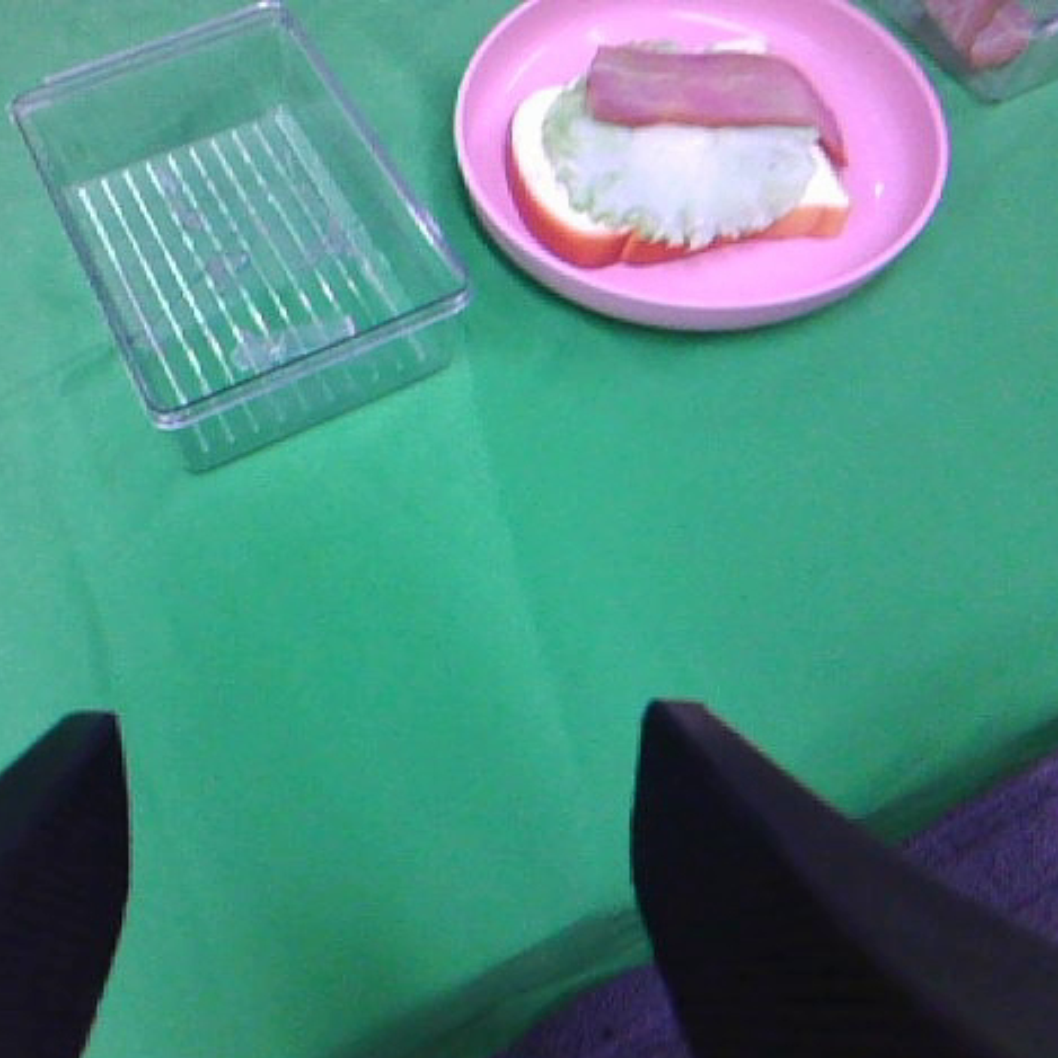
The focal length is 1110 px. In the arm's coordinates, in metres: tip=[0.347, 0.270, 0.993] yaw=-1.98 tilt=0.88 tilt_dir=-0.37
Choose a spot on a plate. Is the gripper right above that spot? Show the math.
Plate: pixel (752, 283)
Where the gripper would land: (386, 1011)
Gap right in the picture ≈ 0.156 m
Gap up in the picture ≈ 0.282 m
Picture right, in the arm's axes = (cos(yaw), sin(yaw)) = (cos(-1.98), sin(-1.98)) = (-0.398, -0.917)
Picture up, in the arm's axes = (-sin(yaw), cos(yaw)) = (0.917, -0.398)
Move = gap right × picture right + gap up × picture up = 0.156 × (-0.398, -0.917) + 0.282 × (0.917, -0.398) = (0.197, -0.255) m
Goal = tip + move = (0.347, 0.270) + (0.197, -0.255) = (0.544, 0.015) m
Distance to move = √(0.197² + (-0.255)²) = 0.322 m
Lined up (within 0.02 m)? 0.322 ≥ 0.02, so no
